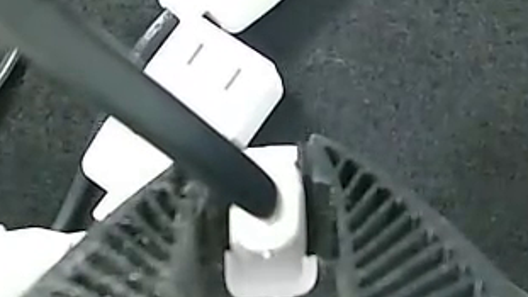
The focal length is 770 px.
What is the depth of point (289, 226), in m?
0.116
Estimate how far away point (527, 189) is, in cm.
19.3
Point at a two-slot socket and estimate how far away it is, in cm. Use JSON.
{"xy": [216, 78], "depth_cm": 18.7}
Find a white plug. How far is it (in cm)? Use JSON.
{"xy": [269, 252], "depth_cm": 11.5}
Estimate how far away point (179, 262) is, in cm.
9.9
